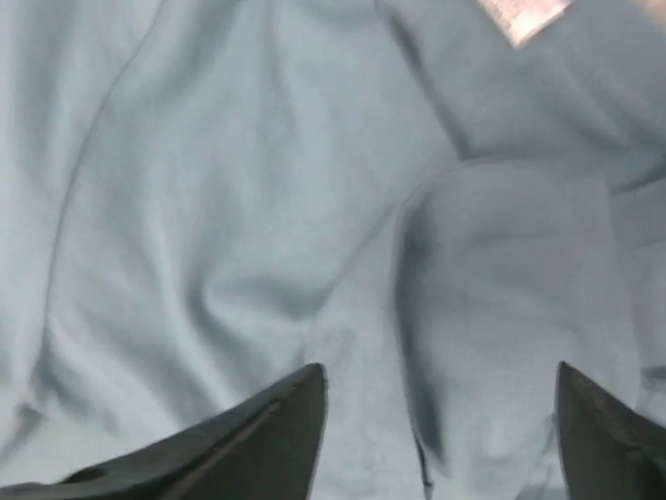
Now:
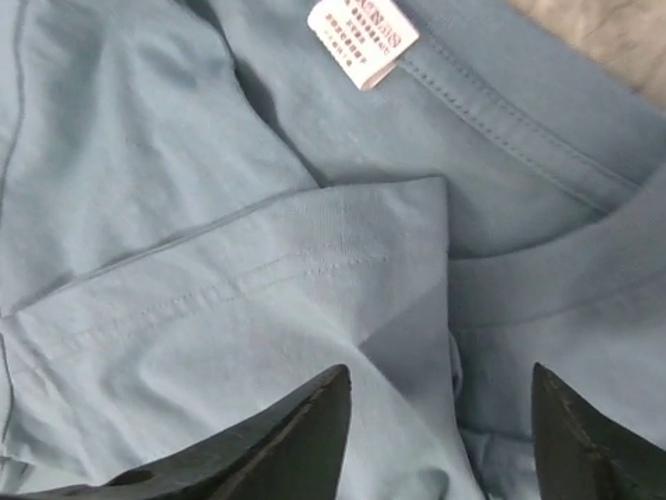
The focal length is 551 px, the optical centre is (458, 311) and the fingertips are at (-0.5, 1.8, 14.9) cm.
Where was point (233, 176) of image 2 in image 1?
[364, 113]
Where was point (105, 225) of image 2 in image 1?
[210, 156]
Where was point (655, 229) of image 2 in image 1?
out of view
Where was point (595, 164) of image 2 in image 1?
out of view
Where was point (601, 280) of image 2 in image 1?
out of view
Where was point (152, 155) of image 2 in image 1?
[281, 88]
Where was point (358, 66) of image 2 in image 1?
[513, 29]
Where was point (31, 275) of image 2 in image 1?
[107, 205]
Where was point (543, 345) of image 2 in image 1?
[627, 275]
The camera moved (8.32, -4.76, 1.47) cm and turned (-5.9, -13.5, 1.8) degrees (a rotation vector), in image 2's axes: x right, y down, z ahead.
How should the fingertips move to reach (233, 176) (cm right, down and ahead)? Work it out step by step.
In image 1: (364, 113)
Lens distortion: small
Corrected for the turn = (364, 113) rotated by (5.9, 13.5, -1.8) degrees = (486, 50)
Disparity in x = 486 − 233 = 253 px
Pixels from centre = 486 − 458 = 28 px
Depth = (focal length × move right − pixels from centre × move ahead) / disparity = (551 × 8.32 − 28 × 1.47) / 253 = (4584.32 − 41.16) / 253 = 4543.16 / 253 = 18.0 cm
Right of the camera = (x − centre x) × depth / focal length = (233 − 458) × 18.0 / 551 = -7.4 cm
Down from the camera = (y − centre y) × depth / focal length = (176 − 311) × 18.0 / 551 = -4.4 cm
Offset = (right, down, depth) − fingertips = (-7.4, -4.4, 18.0) − (-0.5, 1.8, 14.9) = (-6.9, -6.2, 3.1) cm
Would closing now pinch that exact spot? no
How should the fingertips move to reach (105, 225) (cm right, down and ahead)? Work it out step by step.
In image 1: (210, 156)
Lens distortion: small
Corrected for the turn = (210, 156) rotated by (5.9, 13.5, -1.8) degrees = (343, 112)
Disparity in x = 343 − 105 = 238 px
Pixels from centre = 343 − 458 = -115 px
Depth = (focal length × move right − pixels from centre × move ahead) / disparity = (551 × 8.32 − (-115) × 1.47) / 238 = (4584.32 − (-169.05)) / 238 = 4753.37 / 238 = 20.0 cm
Right of the camera ≈ -13.0 cm
Down from the camera ≈ -3.2 cm
Offset = (right, down, depth) − fingertips = (-13.0, -3.2, 20.0) − (-0.5, 1.8, 14.9) = (-12.5, -5.0, 5.1) cm
Would closing now pinch that exact spot? no
